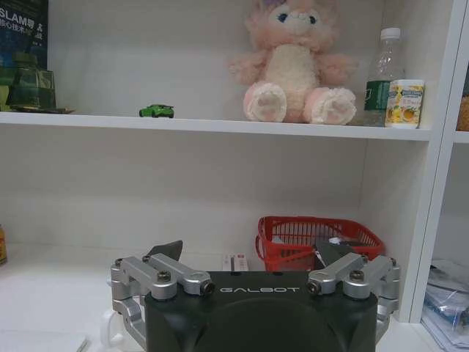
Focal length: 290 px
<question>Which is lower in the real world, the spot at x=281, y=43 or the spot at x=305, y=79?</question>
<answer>spot at x=305, y=79</answer>
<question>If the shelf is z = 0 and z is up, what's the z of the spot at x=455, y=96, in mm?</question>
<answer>399</answer>
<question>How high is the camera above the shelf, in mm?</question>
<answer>354</answer>
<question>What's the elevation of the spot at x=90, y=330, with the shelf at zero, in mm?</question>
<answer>0</answer>
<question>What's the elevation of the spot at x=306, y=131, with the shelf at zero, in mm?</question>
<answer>337</answer>
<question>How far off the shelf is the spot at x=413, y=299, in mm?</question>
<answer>47</answer>
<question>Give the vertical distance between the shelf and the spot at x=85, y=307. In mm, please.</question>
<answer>0</answer>
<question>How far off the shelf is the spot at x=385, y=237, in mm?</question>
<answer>126</answer>
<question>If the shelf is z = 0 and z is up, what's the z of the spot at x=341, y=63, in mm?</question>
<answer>464</answer>
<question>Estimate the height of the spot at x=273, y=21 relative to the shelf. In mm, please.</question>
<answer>538</answer>
